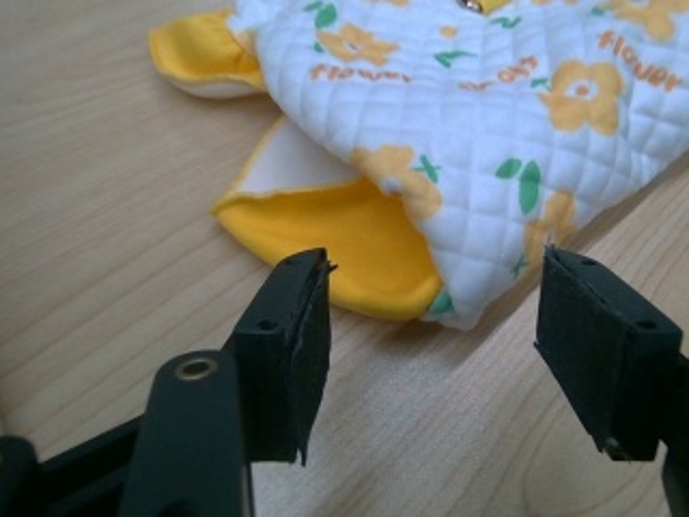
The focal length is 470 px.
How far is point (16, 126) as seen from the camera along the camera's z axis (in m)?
0.196

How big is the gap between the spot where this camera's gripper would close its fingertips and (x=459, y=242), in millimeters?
17

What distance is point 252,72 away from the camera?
18.0 cm

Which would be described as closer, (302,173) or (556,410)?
(556,410)

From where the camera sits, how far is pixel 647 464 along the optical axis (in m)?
0.112

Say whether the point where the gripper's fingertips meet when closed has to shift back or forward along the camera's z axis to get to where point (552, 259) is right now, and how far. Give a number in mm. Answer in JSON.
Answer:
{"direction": "back", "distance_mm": 22}

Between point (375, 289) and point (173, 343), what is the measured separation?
6.2 centimetres

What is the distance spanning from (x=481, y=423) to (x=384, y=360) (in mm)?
31

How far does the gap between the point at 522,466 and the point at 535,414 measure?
0.046 feet

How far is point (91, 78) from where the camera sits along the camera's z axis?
0.680 feet

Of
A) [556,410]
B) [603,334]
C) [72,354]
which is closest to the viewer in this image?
[603,334]

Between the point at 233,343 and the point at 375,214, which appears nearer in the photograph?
the point at 233,343

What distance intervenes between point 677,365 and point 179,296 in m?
0.132

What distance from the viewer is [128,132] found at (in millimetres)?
189

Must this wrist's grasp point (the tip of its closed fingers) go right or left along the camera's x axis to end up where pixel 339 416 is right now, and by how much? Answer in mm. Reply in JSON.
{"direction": "left", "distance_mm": 21}

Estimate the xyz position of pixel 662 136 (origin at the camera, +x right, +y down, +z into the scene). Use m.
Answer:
(0.104, -0.040, 0.144)

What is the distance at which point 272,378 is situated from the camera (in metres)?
0.072

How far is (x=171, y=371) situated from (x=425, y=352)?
81 millimetres

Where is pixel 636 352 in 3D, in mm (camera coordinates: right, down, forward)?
(44, 14, 66)

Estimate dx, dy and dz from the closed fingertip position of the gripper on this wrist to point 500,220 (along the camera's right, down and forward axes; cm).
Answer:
(2.1, -1.7, 0.7)

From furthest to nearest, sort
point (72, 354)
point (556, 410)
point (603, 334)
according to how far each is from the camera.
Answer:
point (72, 354) > point (556, 410) > point (603, 334)

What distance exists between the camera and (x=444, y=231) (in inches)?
4.71

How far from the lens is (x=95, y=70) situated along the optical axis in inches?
8.25

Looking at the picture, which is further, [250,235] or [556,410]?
[250,235]

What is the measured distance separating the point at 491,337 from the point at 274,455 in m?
0.080

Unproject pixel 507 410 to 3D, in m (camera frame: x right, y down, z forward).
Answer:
(0.044, 0.041, 0.123)

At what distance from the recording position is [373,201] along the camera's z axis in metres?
0.148
